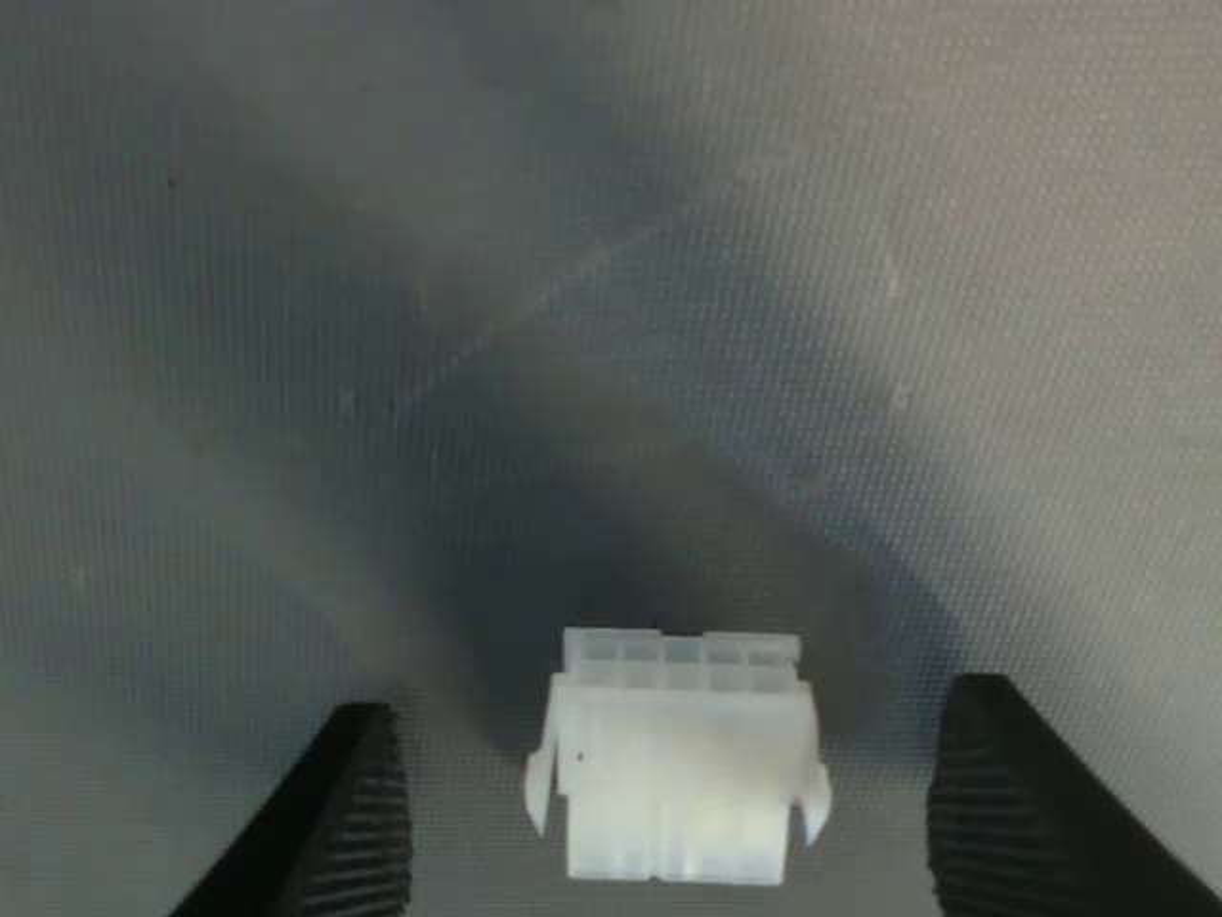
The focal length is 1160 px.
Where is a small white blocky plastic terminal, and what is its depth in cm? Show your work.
Pixel: (680, 740)
Edge pixels: (674, 879), (682, 639)
Apparent span = √((682 − 674)² + (879 − 639)²) = 240 px
Real span ≈ 2.3 cm
Depth = focal length × real span / apparent span = 1160 × 2.3 / 240 = 11.1 cm
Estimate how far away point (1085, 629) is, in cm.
11.5
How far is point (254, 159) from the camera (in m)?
0.09
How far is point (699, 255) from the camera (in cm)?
9.7
